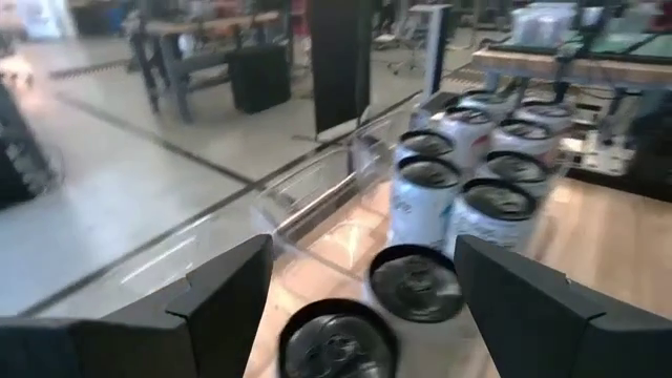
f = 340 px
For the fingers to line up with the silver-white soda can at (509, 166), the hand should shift 129 mm to the right.
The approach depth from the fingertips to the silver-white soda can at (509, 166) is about 170 mm.
